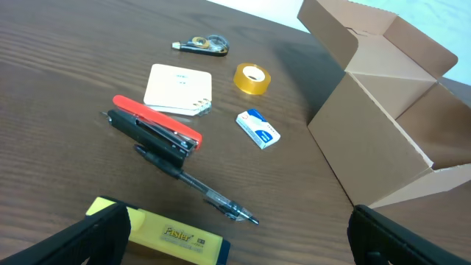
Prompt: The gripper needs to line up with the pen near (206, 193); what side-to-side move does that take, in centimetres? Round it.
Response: 3 centimetres left, more or less.

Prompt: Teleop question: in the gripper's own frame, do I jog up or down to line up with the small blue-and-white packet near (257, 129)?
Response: It's down.

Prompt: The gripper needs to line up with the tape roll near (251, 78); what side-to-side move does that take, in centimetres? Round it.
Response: 2 centimetres right, more or less.

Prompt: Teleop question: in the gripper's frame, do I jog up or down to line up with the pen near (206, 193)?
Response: For pointing at the pen near (206, 193), the required vertical shift in the gripper's frame is down.

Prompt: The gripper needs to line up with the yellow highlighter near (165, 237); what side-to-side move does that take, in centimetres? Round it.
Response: 6 centimetres left, more or less.

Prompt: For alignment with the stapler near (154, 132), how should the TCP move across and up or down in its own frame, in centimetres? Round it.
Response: The gripper should go 8 centimetres left and 4 centimetres down.

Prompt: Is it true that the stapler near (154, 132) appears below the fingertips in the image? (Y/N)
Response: N.

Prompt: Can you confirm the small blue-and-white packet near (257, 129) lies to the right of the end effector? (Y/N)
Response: Y

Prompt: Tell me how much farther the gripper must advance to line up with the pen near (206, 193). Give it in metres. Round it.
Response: Around 0.11 metres forward.

